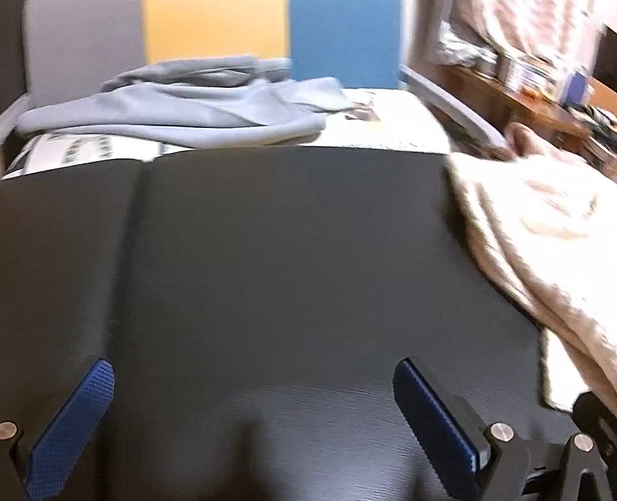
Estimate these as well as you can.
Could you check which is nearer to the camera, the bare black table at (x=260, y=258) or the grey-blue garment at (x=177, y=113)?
bare black table
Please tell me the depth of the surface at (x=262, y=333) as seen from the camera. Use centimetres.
24.0
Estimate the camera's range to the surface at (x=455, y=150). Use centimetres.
76.8
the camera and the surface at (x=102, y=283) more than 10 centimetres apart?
yes
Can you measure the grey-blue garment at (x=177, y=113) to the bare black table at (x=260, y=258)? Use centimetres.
50.9
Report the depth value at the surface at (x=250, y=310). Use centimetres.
25.4
